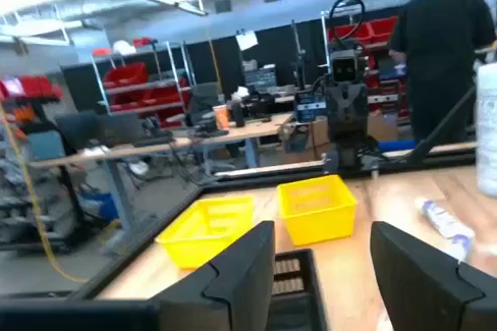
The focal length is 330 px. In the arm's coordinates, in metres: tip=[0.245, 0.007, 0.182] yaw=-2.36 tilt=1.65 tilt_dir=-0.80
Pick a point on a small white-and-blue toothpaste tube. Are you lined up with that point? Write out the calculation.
Small white-and-blue toothpaste tube: at (451, 228)
Going straight down, the gripper lands: below the picture
Gap right in the picture ≈ 0.194 m
Gap up in the picture ≈ 0.332 m
Picture right, in the arm's axes = (cos(yaw), sin(yaw)) = (cos(-2.36), sin(-2.36)) = (-0.710, -0.704)
Picture up, in the arm's axes = (-sin(yaw), cos(yaw)) = (0.704, -0.710)
Move = gap right × picture right + gap up × picture up = 0.194 × (-0.710, -0.704) + 0.332 × (0.704, -0.710) = (0.096, -0.372) m
New position = tip + move = (0.245, 0.007) + (0.096, -0.372) = (0.341, -0.365) m
Length of the move = √(0.096² + (-0.372)²) = 0.384 m
Lined up (within 0.02 m)? 0.384 ≥ 0.02, so no
